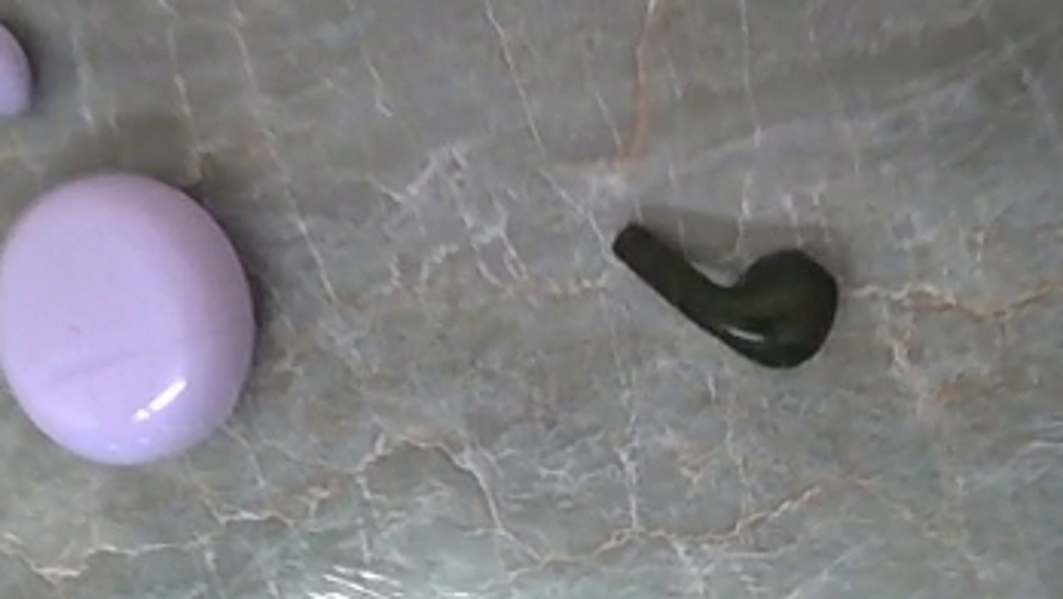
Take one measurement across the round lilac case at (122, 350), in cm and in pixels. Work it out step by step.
True span ≈ 4.8 cm
Opposite edges: (122, 175), (122, 463)
Span in pixels = 463 − 175 = 288 px
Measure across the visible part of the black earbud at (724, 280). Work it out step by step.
True span ≈ 3.3 cm
Opposite edges: (623, 230), (828, 332)
Span in pixels = √((828 − 623)² + (332 − 230)²) = 229 px
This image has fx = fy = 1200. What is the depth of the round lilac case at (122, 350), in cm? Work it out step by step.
Depth = focal length × true span ÷ span in pixels = 1200 × 4.8 ÷ 288 = 20.0 cm
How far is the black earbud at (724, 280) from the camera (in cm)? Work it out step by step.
Depth = focal length × true span ÷ span in pixels = 1200 × 3.3 ÷ 229 = 17.3 cm
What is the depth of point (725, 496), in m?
0.176
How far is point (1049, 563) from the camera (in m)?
0.158
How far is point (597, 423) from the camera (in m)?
0.183
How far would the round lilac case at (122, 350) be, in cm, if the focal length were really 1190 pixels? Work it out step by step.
Depth = focal length × true span ÷ span in pixels = 1190 × 4.8 ÷ 288 = 19.8 cm
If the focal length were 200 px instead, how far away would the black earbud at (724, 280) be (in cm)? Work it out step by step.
Depth = focal length × true span ÷ span in pixels = 200 × 3.3 ÷ 229 = 2.9 cm
